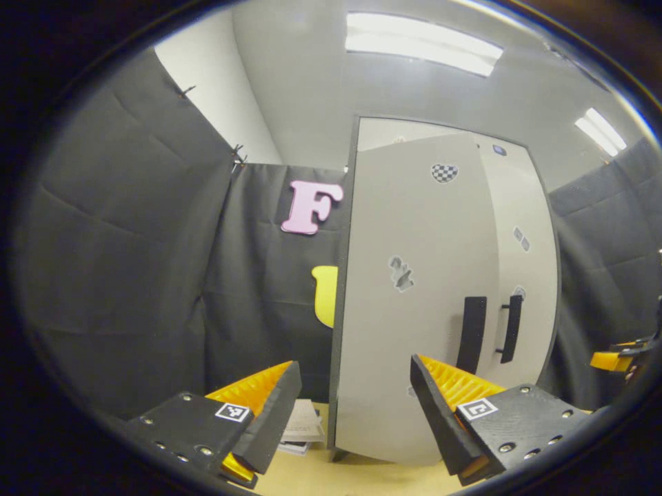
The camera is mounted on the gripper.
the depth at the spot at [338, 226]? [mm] About 1147mm.
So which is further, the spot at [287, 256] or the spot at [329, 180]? The spot at [329, 180] is farther.
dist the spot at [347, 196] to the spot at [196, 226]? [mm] ~777mm
